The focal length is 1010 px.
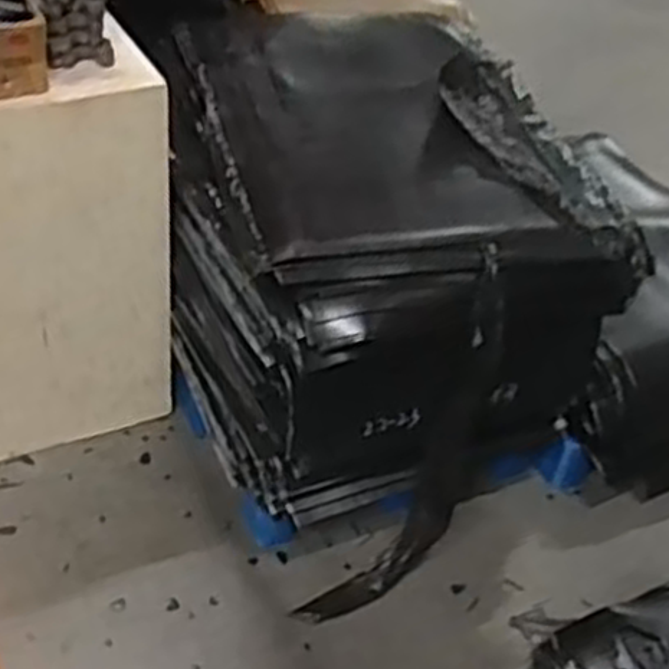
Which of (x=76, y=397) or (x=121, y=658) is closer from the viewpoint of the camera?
(x=121, y=658)

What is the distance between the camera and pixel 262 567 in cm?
181.8

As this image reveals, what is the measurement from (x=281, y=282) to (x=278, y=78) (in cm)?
60.9

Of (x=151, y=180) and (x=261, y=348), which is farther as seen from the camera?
(x=151, y=180)

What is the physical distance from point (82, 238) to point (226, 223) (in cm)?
27.3

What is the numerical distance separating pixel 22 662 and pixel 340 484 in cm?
60.4

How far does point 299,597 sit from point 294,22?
116.3cm

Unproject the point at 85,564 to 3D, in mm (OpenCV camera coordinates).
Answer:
(-442, 407, 1741)

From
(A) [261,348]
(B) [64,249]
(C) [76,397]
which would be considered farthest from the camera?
(C) [76,397]

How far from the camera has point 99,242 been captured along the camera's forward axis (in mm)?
1761

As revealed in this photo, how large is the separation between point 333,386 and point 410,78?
700 millimetres

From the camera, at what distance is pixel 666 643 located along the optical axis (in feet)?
4.446

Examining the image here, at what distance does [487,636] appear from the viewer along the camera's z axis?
1.745 meters

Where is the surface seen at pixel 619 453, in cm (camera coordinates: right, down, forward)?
(53.3, 22.9, 196.6)

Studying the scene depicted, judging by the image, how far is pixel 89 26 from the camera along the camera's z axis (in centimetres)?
168.6

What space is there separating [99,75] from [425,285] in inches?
25.12

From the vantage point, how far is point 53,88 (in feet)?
5.360

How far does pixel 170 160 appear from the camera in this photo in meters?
1.767

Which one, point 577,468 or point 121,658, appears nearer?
point 121,658

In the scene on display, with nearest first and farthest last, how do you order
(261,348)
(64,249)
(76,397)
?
(261,348), (64,249), (76,397)

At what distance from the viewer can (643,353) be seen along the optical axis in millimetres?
2006

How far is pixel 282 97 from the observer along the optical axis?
6.148 ft

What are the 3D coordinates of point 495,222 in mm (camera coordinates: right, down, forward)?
(238, -162, 1606)
